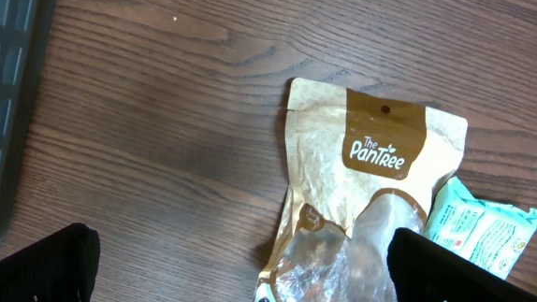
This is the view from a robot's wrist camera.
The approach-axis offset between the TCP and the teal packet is four inches.
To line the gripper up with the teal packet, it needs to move eight inches to the right.
